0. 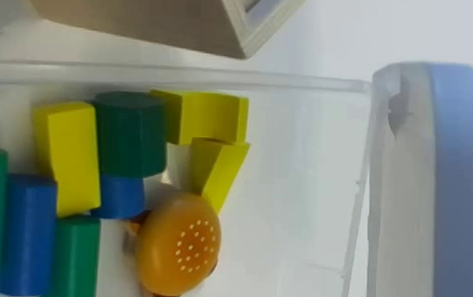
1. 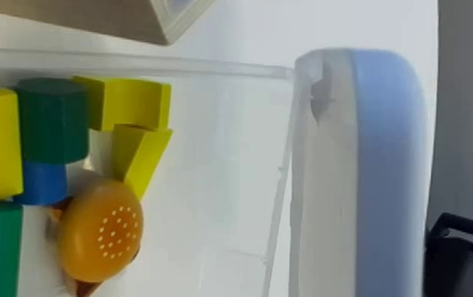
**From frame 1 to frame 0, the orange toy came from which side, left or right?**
Left.

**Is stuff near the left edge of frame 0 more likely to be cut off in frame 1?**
Yes.

